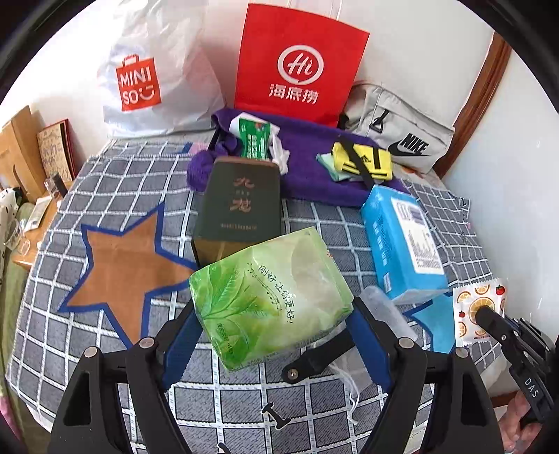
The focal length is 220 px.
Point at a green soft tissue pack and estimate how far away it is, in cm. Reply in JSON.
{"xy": [274, 297], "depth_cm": 10.1}
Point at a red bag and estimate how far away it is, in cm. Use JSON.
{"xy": [299, 60], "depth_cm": 28.4}
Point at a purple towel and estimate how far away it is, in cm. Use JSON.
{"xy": [307, 180], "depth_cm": 27.8}
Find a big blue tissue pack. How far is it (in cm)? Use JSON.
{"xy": [410, 271], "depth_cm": 20.2}
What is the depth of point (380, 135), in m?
0.405
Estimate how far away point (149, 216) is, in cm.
23.9
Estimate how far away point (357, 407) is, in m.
0.163
